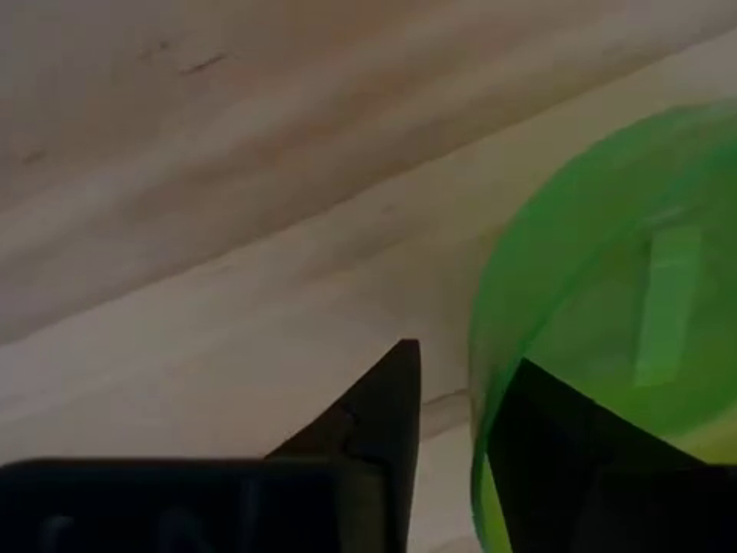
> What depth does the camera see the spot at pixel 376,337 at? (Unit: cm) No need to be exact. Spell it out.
Twelve centimetres.
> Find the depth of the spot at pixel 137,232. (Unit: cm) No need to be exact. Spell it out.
Ten centimetres.
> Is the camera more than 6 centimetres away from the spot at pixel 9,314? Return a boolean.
True
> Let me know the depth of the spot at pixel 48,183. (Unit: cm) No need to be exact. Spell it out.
Ten centimetres.
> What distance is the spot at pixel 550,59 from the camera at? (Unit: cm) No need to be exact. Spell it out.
Nine centimetres.
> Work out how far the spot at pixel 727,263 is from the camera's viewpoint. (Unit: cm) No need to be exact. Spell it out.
Eleven centimetres.
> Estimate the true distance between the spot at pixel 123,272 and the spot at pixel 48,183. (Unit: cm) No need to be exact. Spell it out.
Two centimetres.
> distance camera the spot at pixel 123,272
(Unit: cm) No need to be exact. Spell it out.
Eleven centimetres.
